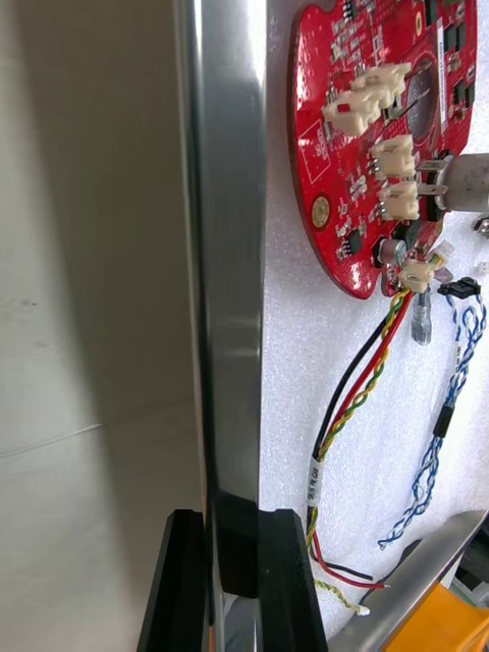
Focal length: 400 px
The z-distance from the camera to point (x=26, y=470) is 116 mm.
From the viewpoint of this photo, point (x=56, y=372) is 108 mm away.
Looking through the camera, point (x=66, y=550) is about 133 mm away.
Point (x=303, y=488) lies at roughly 211 mm from the camera.
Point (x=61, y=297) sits 103 mm from the camera.
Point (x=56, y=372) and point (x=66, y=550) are 68 mm apart.
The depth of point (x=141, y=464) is 139 mm.
